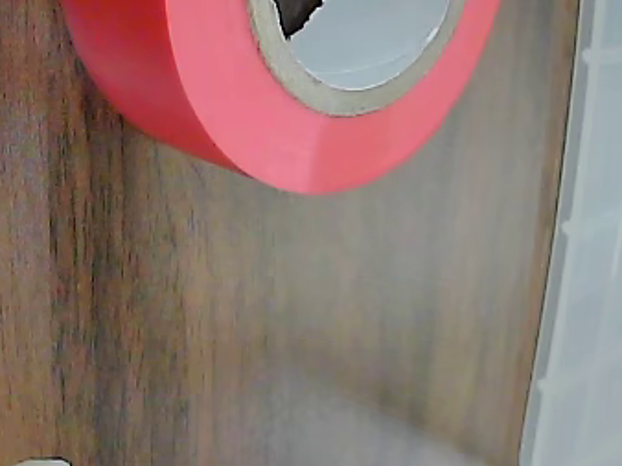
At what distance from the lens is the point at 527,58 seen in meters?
0.218

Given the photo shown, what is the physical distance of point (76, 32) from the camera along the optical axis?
0.422 feet

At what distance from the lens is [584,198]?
0.798ft

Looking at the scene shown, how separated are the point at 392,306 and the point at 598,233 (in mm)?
84

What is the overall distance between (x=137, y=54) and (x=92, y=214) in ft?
0.119

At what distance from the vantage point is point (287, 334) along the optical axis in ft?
0.618

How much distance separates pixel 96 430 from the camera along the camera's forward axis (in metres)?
0.159

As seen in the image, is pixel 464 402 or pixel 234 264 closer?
pixel 234 264

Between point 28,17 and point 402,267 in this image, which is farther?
point 402,267

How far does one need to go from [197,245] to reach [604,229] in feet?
0.468

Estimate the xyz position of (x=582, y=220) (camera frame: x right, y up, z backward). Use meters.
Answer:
(0.083, 0.004, -0.245)

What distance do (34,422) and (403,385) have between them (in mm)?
102

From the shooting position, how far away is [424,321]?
21.4cm

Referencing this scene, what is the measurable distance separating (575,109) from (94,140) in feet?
0.495

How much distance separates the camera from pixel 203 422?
7.11 inches

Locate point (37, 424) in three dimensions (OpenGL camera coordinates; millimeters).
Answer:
(-51, -37, -151)

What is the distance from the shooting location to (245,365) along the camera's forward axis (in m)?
0.183

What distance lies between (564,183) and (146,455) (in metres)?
0.144

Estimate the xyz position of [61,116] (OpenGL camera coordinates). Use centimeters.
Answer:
(-4.2, 2.0, -13.6)

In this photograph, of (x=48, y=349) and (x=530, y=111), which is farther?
(x=530, y=111)

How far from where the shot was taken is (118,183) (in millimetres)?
146
